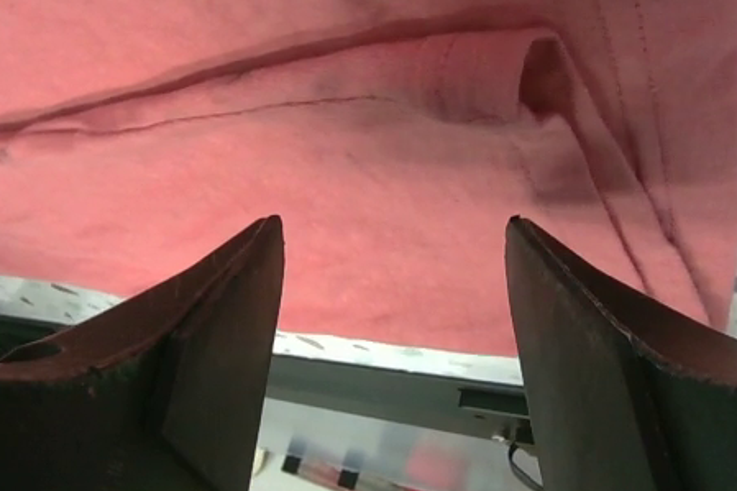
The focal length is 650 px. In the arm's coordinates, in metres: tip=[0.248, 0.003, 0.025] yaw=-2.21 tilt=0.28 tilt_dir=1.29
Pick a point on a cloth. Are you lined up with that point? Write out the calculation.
Cloth: at (394, 0)
Going straight down, the gripper lands at: (411, 170)
Offset right in the picture ~ -0.004 m
Offset up in the picture ~ 0.054 m
Picture right, in the arm's axes = (cos(yaw), sin(yaw)) = (cos(-2.21), sin(-2.21)) = (-0.597, -0.803)
Picture up, in the arm's axes = (-sin(yaw), cos(yaw)) = (0.803, -0.597)
Move = offset right * picture right + offset up * picture up = -0.004 * (-0.597, -0.803) + 0.054 * (0.803, -0.597) = (0.046, -0.029) m
New position = tip + move = (0.248, 0.003) + (0.046, -0.029) = (0.294, -0.026) m
Length of the move = sqrt(0.046**2 + (-0.029)**2) = 0.054 m
Lined up (within 0.02 m)? 0.054 >= 0.02, so no
